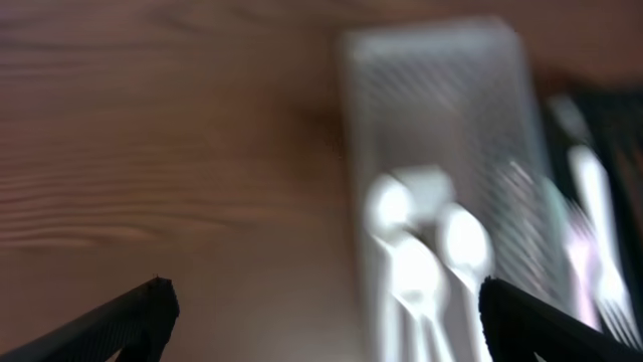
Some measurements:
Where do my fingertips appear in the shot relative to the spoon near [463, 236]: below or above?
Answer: In the shot, the fingertips are below the spoon near [463, 236].
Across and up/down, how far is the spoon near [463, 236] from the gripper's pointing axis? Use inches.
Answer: You'd move 5.1in to the right and 4.2in down.
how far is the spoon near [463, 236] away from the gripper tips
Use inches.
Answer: The fingertips are 9.7in from the spoon near [463, 236].
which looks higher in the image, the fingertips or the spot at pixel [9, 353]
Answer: The fingertips are higher in the image.
